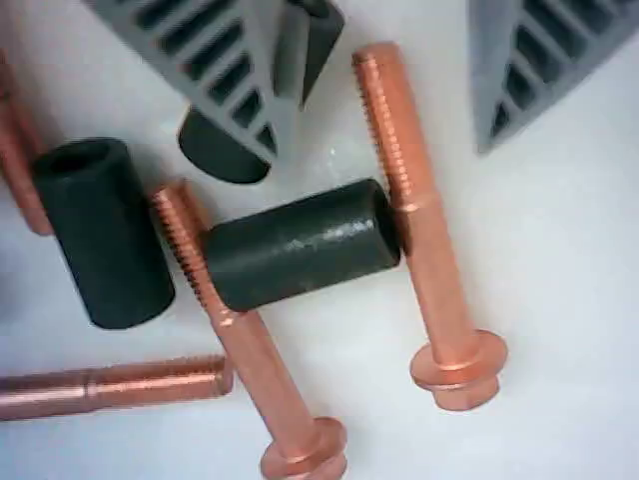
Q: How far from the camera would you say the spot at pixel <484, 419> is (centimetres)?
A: Approx. 15.5 cm.
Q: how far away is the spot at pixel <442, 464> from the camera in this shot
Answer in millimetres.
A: Approx. 152 mm.
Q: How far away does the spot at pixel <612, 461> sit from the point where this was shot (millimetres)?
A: Approx. 158 mm.
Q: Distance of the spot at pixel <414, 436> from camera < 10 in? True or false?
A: True.
